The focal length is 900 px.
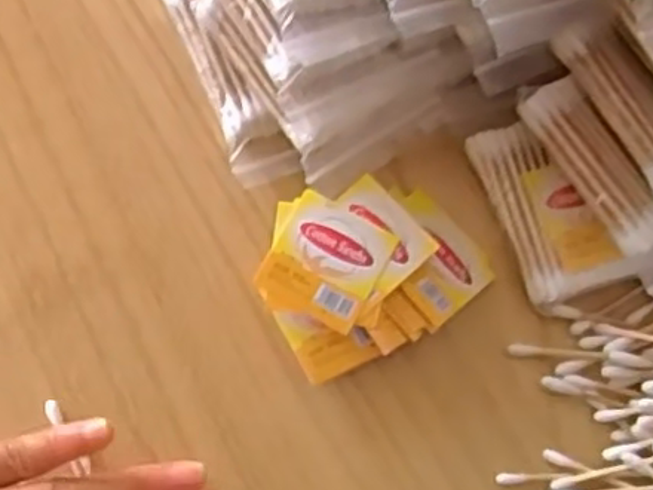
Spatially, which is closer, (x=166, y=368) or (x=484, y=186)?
(x=166, y=368)

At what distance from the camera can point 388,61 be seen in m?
0.349

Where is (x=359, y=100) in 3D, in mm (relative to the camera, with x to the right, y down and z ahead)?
(10, -53, 345)

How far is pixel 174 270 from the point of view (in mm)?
345

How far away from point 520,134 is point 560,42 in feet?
0.124

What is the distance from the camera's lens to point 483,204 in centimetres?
37.5

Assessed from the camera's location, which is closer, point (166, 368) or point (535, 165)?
point (166, 368)

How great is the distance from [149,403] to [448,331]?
0.118m

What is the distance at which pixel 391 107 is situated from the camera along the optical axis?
0.356 m

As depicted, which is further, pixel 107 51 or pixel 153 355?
pixel 107 51

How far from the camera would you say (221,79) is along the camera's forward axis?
0.356m

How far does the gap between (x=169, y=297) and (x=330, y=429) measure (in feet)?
0.258

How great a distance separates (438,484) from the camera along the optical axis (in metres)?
0.335

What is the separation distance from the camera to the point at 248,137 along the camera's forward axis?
354 millimetres

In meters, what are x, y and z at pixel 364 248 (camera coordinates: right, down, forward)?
(0.012, 0.002, 0.336)

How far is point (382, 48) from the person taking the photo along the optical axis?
1.143 ft

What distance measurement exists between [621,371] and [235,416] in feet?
0.477

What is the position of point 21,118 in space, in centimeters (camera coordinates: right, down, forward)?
(-12.3, -5.1, 35.2)

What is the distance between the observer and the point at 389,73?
0.350 metres

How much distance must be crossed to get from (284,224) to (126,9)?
0.123 m

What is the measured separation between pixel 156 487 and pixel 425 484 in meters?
0.101
